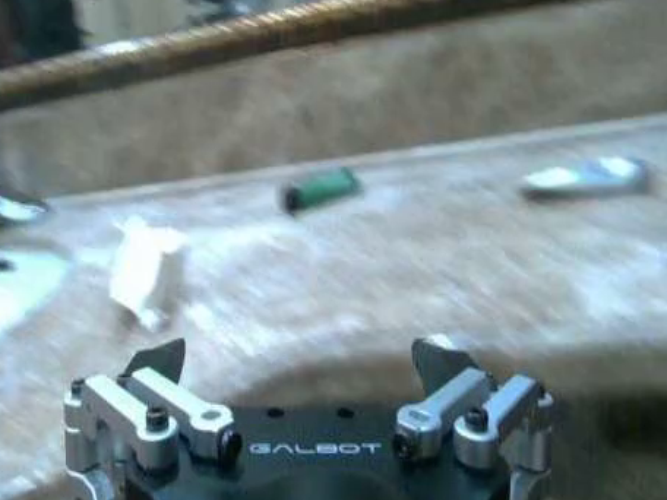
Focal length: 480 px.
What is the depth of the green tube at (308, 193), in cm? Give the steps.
True span ≈ 9.8 cm
Edge pixels: (282, 202), (356, 178)
Span in the image = √((356 − 282)² + (202 − 178)²) = 78 px
Depth = focal length × true span ÷ span in the image = 480 × 9.8 ÷ 78 = 60.3 cm
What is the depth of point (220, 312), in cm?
42.8
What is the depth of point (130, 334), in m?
0.425
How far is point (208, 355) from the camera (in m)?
0.377
